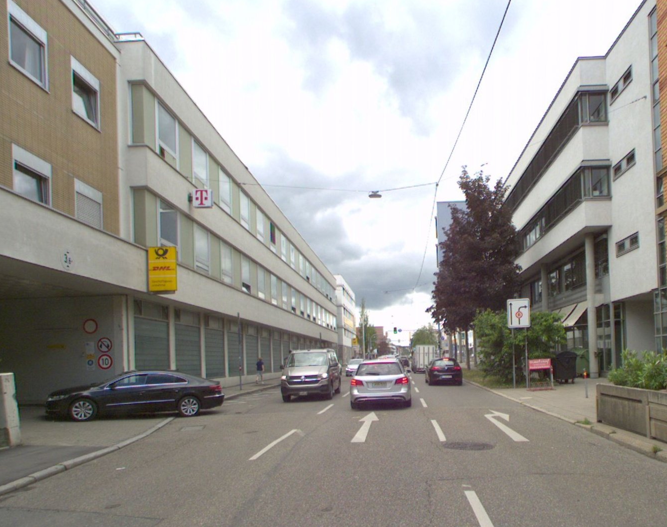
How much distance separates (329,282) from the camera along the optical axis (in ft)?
221

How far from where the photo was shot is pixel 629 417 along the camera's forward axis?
25.3 feet

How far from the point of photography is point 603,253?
2229cm

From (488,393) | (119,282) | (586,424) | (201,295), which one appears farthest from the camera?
(201,295)

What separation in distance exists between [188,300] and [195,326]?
3252mm

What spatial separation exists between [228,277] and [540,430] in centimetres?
2206

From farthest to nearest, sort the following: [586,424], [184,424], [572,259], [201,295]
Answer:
[572,259]
[201,295]
[184,424]
[586,424]

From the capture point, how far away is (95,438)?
10671mm

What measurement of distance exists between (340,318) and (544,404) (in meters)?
67.2

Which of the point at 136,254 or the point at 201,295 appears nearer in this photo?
the point at 136,254

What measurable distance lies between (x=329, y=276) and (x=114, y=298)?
48.1m

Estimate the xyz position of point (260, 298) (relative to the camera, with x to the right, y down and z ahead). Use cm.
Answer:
(-474, 252, 3389)

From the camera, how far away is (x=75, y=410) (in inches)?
534

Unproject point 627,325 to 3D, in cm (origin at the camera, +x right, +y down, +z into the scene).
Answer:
(1380, 273, 2104)

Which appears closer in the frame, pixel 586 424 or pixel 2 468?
pixel 2 468

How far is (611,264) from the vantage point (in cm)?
2157

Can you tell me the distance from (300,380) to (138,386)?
585 centimetres

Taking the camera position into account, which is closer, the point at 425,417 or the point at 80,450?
the point at 80,450

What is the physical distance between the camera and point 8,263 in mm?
13401

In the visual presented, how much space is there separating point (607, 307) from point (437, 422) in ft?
57.9

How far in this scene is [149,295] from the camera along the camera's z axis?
749 inches

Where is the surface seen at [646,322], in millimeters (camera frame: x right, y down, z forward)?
(14644, 2597, 20914)

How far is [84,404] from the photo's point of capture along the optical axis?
1363cm
